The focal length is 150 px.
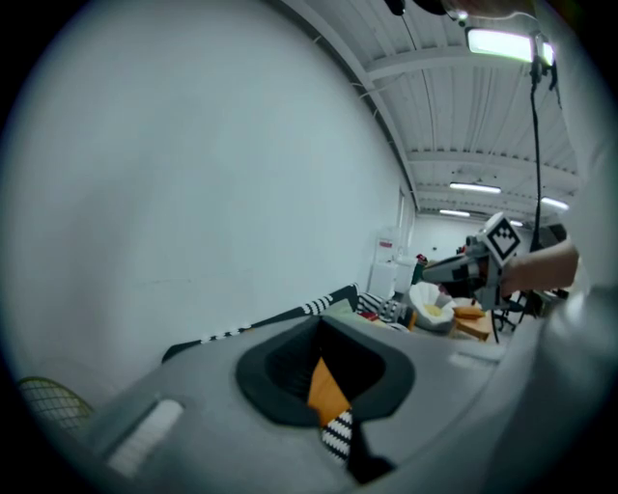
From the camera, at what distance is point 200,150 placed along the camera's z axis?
42.6cm

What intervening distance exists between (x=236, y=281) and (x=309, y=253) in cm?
50.9

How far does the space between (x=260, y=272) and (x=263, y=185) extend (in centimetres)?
44.7

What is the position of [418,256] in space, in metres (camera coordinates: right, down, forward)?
(3.750, 0.349, 4.551)

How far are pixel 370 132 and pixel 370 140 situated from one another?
11.6 cm

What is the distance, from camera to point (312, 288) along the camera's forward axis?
1082 mm

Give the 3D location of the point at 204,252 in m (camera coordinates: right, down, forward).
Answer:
(-0.449, 0.024, 0.520)

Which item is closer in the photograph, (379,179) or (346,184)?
(346,184)

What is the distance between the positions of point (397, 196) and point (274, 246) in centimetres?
296.2

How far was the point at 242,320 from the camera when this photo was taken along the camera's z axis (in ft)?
2.27

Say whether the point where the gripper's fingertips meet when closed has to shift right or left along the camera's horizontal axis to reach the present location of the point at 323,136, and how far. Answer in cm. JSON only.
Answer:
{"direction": "right", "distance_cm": 6.9}

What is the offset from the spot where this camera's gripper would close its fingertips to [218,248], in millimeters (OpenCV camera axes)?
(-415, -45, 455)

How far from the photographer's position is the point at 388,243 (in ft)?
6.04

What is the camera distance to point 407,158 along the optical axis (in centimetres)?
230.4

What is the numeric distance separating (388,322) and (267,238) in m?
1.36

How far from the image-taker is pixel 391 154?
2166 millimetres

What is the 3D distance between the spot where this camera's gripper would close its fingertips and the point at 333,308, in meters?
1.10

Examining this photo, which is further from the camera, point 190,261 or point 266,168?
point 266,168

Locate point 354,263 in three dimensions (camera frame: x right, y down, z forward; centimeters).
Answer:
(45.1, 19.1, 154.8)

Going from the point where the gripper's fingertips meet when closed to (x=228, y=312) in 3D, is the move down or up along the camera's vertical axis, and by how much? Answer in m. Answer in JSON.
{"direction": "down", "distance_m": 0.273}

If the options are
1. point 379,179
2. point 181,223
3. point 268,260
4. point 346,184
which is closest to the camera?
point 181,223

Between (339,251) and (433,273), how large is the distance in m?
1.07

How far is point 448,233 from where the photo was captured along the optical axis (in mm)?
4609

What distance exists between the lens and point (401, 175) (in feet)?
9.21

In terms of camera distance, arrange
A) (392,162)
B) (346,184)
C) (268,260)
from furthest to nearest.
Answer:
(392,162) → (346,184) → (268,260)

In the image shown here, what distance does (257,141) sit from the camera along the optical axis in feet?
1.95

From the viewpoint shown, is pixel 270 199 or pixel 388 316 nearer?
pixel 270 199
